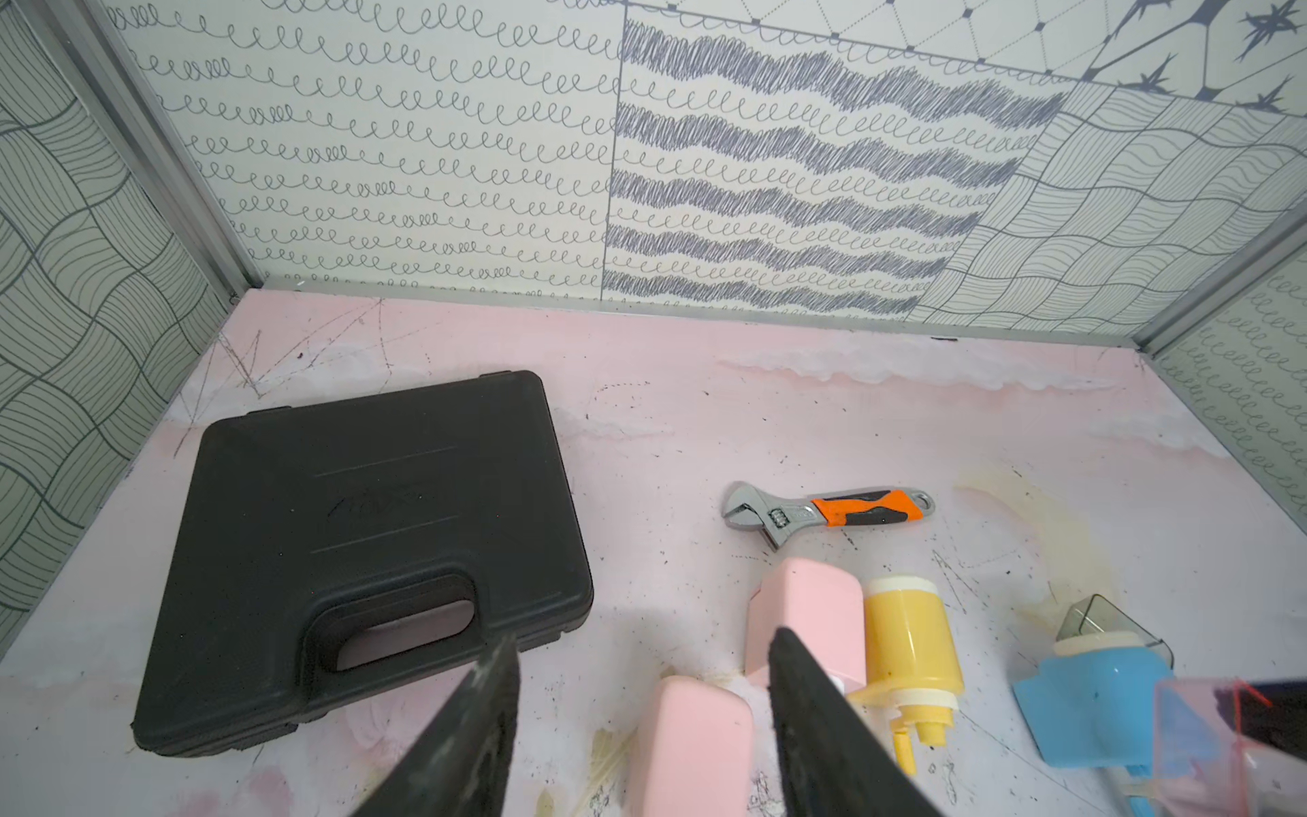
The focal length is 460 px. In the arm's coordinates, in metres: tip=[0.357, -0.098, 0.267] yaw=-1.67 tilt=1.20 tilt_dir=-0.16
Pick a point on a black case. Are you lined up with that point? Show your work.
Black case: pixel (361, 552)
Spot straight below the gripper: (589, 774)
Offset right in the image ≈ -0.148 m
Offset up in the image ≈ 0.094 m
Image right, in the arm's axes = (cos(yaw), sin(yaw)) = (cos(-1.67), sin(-1.67)) = (-0.099, -0.995)
Image up, in the arm's axes = (-sin(yaw), cos(yaw)) = (0.995, -0.099)
Move = offset right × image right + offset up × image up = -0.148 × (-0.099, -0.995) + 0.094 × (0.995, -0.099) = (0.108, 0.138) m
New position = tip + move = (0.357, -0.098) + (0.108, 0.138) = (0.465, 0.040) m
Distance to move = √(0.108² + 0.138²) = 0.175 m
Lined up (within 0.02 m)? 0.175 ≥ 0.02, so no
